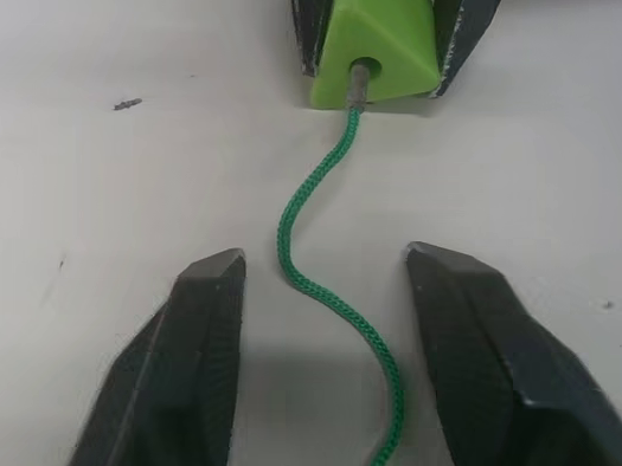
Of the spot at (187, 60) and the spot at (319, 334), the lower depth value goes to the spot at (319, 334).
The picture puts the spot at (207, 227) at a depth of 10.0cm.
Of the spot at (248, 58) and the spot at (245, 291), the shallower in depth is the spot at (245, 291).
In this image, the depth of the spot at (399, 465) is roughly 8.6cm.
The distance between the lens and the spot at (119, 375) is 6.4cm.
